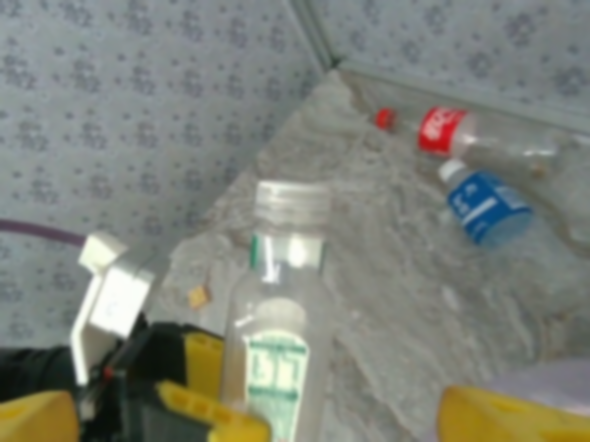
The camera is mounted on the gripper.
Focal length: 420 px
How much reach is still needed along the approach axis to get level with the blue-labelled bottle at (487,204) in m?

0.359

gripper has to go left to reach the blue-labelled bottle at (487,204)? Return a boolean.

false

